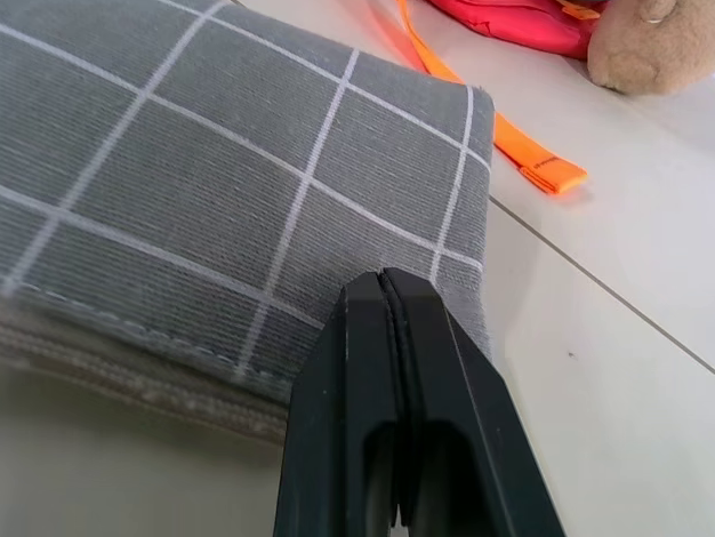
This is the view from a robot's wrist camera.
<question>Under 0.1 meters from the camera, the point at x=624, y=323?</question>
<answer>no</answer>
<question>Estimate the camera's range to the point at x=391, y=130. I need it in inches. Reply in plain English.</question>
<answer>The depth of the point at x=391, y=130 is 4.9 inches.</answer>
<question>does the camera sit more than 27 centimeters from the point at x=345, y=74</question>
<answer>no</answer>
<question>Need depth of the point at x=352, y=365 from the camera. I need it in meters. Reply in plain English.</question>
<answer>The z-distance from the camera to the point at x=352, y=365 is 0.062 meters.</answer>
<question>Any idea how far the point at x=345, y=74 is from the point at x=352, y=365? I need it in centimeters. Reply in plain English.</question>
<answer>A straight line from the point at x=345, y=74 to the point at x=352, y=365 would be 9.5 centimeters long.</answer>
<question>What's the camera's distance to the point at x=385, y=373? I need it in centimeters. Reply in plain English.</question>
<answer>The point at x=385, y=373 appears at a camera distance of 6.1 centimeters.</answer>
